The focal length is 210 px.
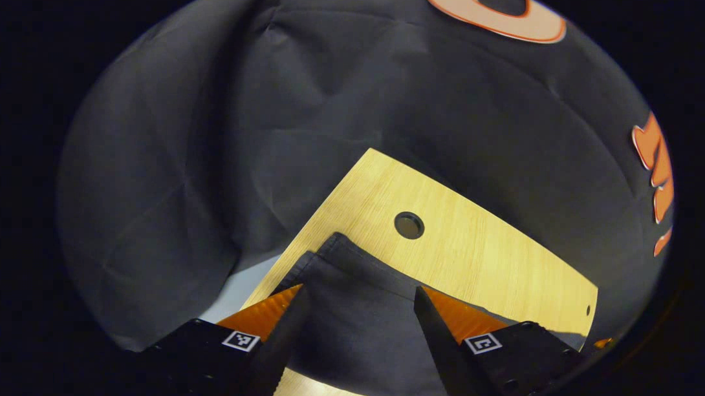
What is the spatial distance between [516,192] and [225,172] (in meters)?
0.753

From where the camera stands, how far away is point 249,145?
0.523 metres

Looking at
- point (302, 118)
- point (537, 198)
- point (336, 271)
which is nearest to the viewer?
point (336, 271)

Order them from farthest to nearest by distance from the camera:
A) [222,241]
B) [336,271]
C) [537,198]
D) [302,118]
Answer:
[222,241]
[302,118]
[537,198]
[336,271]

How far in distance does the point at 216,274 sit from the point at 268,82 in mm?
804

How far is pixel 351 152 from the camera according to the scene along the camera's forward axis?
575 millimetres

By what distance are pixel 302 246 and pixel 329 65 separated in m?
0.435

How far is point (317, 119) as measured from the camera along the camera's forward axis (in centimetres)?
50.9

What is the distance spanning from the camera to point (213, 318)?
660mm

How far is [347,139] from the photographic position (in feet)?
1.787

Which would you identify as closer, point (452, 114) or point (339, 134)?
point (452, 114)

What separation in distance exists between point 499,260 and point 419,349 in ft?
0.860

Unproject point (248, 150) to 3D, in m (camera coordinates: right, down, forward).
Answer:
(-0.302, -0.159, 0.532)

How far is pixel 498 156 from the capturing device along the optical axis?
0.341 metres

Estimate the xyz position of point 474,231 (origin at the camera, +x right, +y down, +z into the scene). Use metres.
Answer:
(0.249, 0.076, 0.366)

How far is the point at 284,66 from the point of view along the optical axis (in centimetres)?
37.2

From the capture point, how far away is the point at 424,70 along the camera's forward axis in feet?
1.069

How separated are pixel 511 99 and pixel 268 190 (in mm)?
733

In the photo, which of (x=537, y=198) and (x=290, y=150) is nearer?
(x=537, y=198)

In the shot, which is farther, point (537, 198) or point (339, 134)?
point (339, 134)

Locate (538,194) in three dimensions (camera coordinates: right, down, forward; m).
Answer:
(0.400, -0.015, 0.313)

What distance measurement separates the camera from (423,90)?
0.362 m

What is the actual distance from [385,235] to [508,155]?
1.012 feet
